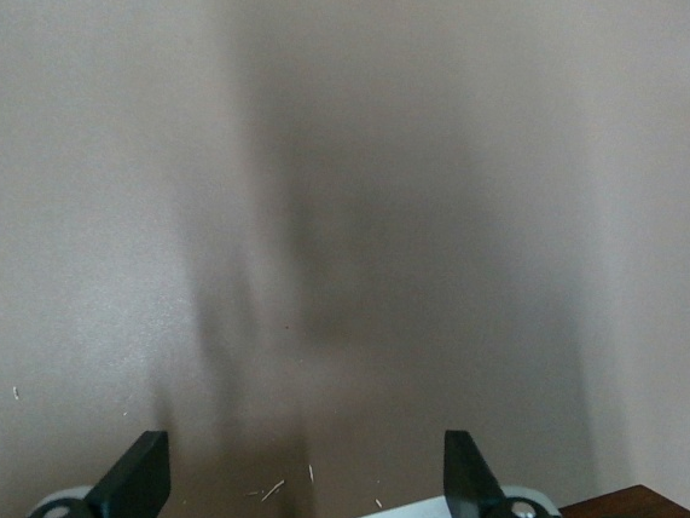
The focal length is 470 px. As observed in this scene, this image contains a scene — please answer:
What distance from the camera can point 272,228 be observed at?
271 mm

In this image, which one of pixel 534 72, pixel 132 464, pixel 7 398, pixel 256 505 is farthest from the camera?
pixel 534 72

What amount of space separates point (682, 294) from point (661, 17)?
191 mm

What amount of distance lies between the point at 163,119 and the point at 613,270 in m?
0.301

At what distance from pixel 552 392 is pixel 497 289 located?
0.264 feet

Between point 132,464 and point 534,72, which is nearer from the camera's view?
point 132,464

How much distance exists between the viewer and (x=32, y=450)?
0.243m

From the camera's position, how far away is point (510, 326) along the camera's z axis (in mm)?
304

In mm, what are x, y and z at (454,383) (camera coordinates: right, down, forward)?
(69, 78, 296)

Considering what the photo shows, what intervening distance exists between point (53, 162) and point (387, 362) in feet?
0.715

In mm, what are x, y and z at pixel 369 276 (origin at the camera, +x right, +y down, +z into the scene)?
(14, 11, 284)

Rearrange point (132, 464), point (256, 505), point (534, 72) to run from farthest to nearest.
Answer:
1. point (534, 72)
2. point (256, 505)
3. point (132, 464)

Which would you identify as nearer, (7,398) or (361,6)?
(7,398)

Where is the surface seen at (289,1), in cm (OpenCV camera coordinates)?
(-3.2, -14.9, 27.2)

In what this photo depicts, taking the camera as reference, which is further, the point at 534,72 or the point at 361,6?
the point at 534,72

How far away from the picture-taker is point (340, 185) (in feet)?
0.916

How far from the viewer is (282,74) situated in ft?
0.889

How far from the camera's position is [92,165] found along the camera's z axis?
24.9cm

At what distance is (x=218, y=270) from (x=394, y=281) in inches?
4.13

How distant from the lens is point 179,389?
0.260 metres

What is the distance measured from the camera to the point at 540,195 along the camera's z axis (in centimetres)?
30.7

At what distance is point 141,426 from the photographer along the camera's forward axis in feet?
0.840

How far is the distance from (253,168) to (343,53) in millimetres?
88
